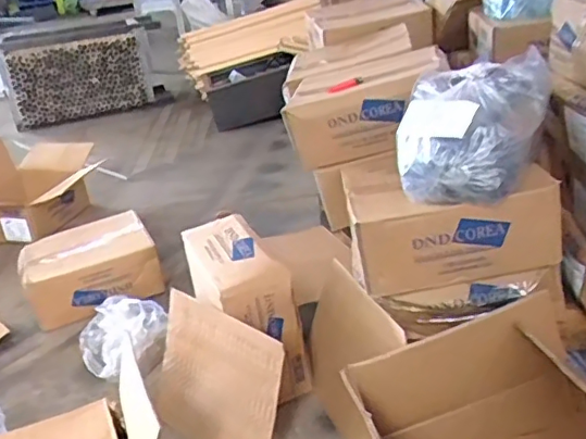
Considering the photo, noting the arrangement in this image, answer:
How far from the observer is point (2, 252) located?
209.7 centimetres

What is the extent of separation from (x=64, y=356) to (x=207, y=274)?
53.9 cm

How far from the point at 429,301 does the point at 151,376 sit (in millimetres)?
650

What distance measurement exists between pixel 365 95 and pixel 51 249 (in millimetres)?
1036

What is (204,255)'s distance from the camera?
4.093ft

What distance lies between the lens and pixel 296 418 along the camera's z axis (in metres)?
1.171

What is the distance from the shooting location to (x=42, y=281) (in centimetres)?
152.7

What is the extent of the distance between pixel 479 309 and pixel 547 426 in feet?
0.654

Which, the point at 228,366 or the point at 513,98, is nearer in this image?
the point at 513,98

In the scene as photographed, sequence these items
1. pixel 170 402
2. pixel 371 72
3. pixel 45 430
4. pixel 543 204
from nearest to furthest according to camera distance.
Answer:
pixel 543 204 < pixel 45 430 < pixel 170 402 < pixel 371 72

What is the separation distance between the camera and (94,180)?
8.657 feet

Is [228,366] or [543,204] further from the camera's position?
[228,366]

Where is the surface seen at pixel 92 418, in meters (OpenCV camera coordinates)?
(-0.341, 0.340, 1.043)

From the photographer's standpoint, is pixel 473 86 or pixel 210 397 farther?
pixel 210 397

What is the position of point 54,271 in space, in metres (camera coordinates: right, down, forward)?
(-0.623, 0.135, 1.601)

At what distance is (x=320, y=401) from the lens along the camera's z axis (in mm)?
1180

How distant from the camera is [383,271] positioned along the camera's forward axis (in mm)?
1006

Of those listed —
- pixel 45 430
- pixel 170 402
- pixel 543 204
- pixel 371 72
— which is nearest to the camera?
pixel 543 204

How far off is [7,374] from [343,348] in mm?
804

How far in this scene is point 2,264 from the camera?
2029 mm

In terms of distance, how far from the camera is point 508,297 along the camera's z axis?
39.40 inches

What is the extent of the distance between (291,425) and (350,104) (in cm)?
63.7

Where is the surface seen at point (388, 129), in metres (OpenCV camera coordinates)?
(0.190, -0.178, 1.216)
